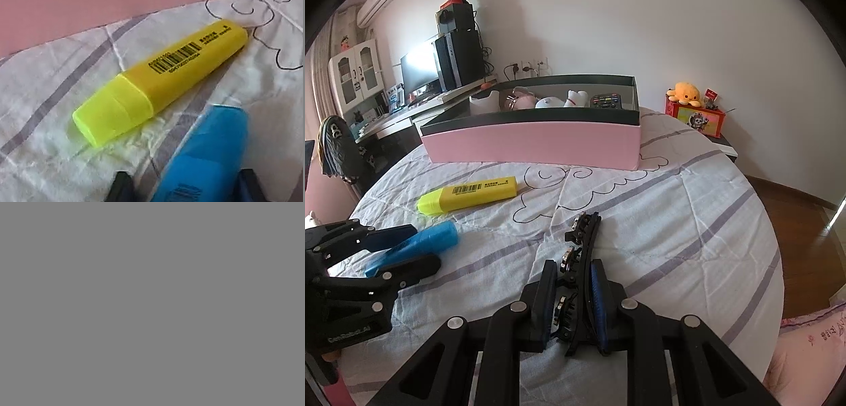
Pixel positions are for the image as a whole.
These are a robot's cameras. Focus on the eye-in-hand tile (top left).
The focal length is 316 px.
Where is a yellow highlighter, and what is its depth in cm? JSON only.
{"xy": [161, 79], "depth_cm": 14.1}
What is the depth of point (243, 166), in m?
0.124
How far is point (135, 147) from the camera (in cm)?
13.2
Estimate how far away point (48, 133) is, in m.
0.139
